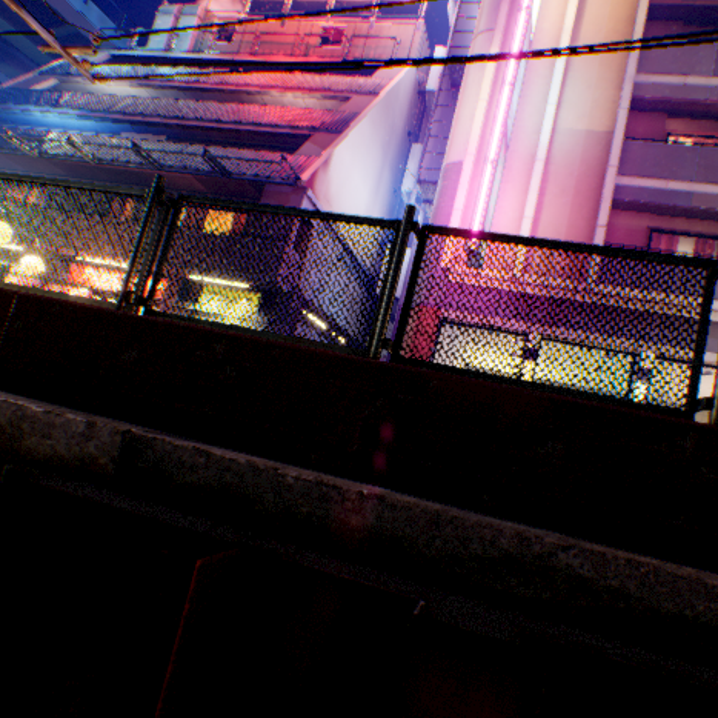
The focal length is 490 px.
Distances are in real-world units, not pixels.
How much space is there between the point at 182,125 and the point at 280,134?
412 cm

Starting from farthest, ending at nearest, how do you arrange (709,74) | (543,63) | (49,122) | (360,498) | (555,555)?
(49,122), (543,63), (709,74), (360,498), (555,555)

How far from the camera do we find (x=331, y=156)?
16.4 meters

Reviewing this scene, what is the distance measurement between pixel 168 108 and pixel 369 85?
26.7 ft

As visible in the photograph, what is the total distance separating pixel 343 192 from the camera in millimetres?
17784

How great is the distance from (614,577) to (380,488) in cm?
133

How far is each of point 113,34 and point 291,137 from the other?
110ft

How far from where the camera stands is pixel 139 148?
16.0m

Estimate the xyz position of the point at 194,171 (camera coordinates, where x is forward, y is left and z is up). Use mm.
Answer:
(16677, 5104, 5931)

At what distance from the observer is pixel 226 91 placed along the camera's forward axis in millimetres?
22382

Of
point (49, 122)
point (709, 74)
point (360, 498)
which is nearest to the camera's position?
point (360, 498)

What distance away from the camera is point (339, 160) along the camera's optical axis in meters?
17.0

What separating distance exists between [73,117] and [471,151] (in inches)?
661

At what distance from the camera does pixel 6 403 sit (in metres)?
3.46

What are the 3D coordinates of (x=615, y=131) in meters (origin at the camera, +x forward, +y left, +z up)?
(13.25, -7.18, 6.27)

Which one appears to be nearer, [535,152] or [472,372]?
[472,372]

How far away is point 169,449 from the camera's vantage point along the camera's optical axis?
9.93ft

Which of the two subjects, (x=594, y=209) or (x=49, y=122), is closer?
(x=594, y=209)

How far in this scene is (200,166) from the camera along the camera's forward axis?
16.8m

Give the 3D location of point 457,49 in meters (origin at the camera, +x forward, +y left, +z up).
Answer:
(18.30, -3.75, 11.26)

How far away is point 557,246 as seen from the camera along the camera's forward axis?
3.61m

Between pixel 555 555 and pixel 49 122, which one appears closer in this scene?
pixel 555 555

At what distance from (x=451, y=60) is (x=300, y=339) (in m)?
4.17
